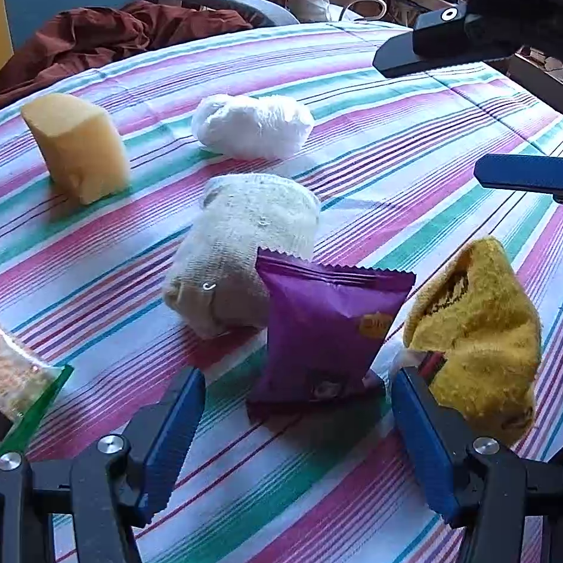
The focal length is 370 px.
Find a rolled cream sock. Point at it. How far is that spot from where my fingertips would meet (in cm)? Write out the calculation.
Where the fingertips would meet: at (297, 370), depth ≈ 13.1 cm
Rolled cream sock: at (241, 254), depth ≈ 13.4 cm
Ahead = object depth - fingertip depth = 13.4 - 13.1 = 0.3 cm
Right of the fingertips ≈ -2.0 cm
Down from the fingertips ≈ -4.2 cm
Total distance = √(ahead² + right² + down²) = √(0.3² + (-2.0)² + (-4.2)²) = 4.7 cm
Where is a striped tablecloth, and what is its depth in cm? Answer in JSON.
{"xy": [241, 544], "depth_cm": 10.6}
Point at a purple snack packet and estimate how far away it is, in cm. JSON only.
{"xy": [328, 332], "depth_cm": 11.8}
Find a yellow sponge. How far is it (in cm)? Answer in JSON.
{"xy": [77, 147], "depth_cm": 16.0}
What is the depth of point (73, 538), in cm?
9.3
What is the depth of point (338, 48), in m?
0.394
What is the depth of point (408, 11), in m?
1.296
